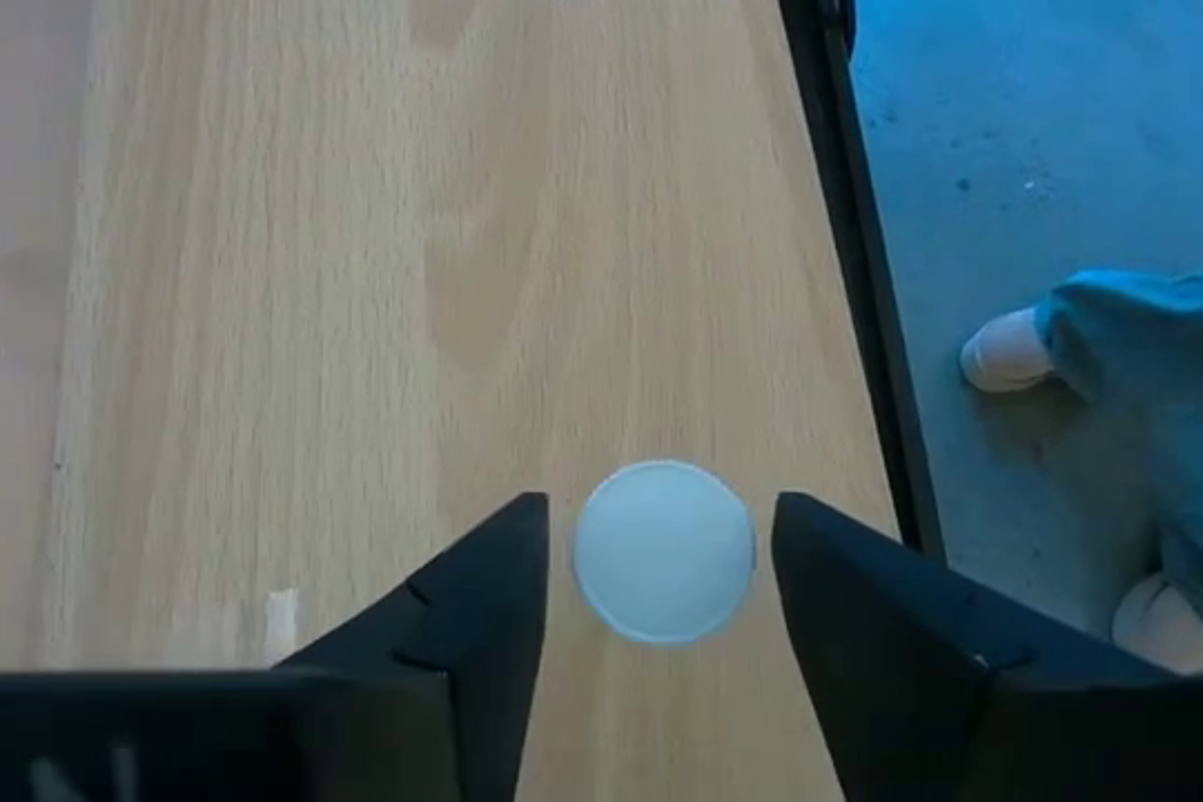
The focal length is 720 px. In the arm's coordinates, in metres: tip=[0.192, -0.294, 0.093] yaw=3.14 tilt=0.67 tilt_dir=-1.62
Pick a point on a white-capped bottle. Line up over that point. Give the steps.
White-capped bottle: at (662, 553)
Spot straight below the gripper: (659, 533)
Gap right in the image ~ 0.000 m
Gap up in the image ~ -0.004 m
Image right, in the arm's axes = (cos(yaw), sin(yaw)) = (cos(3.14), sin(3.14)) = (-1.000, 0.002)
Image up, in the arm's axes = (-sin(yaw), cos(yaw)) = (-0.002, -1.000)
Move = gap right * image right + gap up * image up = 0.000 * (-1.000, 0.002) + (-0.004) * (-0.002, -1.000) = (0.000, 0.004) m
Target = tip + move = (0.192, -0.294) + (0.000, 0.004) = (0.192, -0.290) m
Length of the move = sqrt(0.000**2 + 0.004**2) = 0.004 m
Lined up before the move (within 0.02 m)? 0.004 < 0.02, so yes
